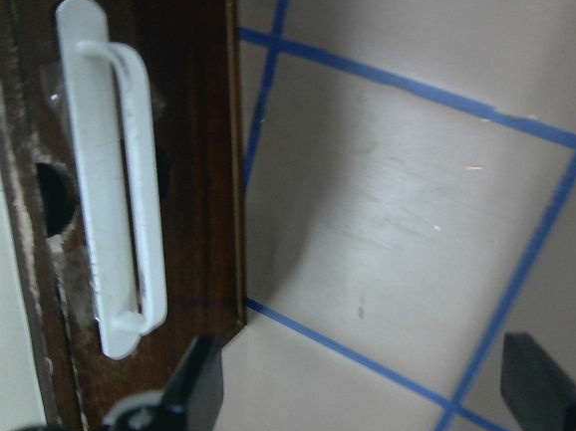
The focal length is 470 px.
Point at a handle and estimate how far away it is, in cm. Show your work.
Pixel: (90, 56)
Endpoints: (79, 180), (155, 170)
Size in pixels = √((155 − 79)² + (180 − 170)²) = 77 px
Actual size ≈ 3.9 cm
Distance from the camera = focal length × actual size ÷ size in pixels = 470 × 3.9 ÷ 77 = 23.8 cm
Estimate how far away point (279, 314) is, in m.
0.438
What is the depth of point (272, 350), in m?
0.455
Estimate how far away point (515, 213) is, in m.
0.336
